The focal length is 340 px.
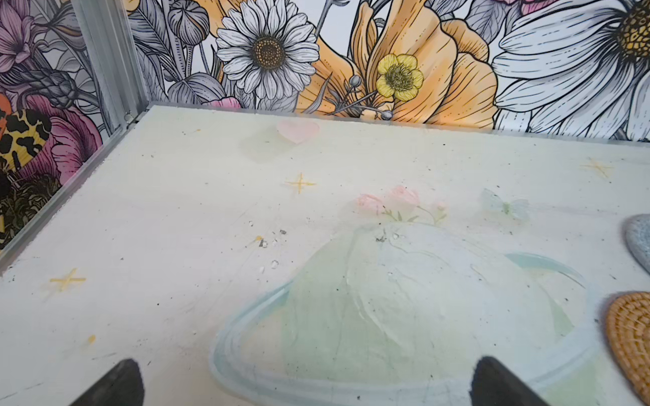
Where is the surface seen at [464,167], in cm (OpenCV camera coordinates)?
(14.8, -3.7, 36.8)

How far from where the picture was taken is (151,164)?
33.2 cm

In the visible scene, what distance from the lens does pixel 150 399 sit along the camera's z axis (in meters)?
0.186

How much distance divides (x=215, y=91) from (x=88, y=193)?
0.219 meters

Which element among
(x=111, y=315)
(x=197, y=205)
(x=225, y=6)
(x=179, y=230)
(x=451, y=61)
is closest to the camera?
(x=111, y=315)

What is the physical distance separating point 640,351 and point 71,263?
0.388 metres

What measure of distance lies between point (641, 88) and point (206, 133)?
1.724 ft

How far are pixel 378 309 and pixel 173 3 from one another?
39.3 cm

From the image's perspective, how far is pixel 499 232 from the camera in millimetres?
300

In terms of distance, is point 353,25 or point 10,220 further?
point 353,25

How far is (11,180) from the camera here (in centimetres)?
30.2

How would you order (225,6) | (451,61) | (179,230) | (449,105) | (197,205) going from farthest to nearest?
(449,105) > (451,61) > (225,6) > (197,205) > (179,230)

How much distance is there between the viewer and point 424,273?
26.0 cm

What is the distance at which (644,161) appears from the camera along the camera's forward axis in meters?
0.403

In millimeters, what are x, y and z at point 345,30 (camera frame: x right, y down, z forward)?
(23, -193, 397)

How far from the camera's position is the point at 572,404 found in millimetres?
205

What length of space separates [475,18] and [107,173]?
0.420 meters

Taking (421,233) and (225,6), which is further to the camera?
(225,6)

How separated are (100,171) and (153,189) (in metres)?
0.062

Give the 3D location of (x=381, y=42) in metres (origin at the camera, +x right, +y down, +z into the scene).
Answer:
(0.067, -0.182, 0.404)

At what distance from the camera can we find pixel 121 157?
13.26 inches

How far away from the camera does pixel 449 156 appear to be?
14.98 inches
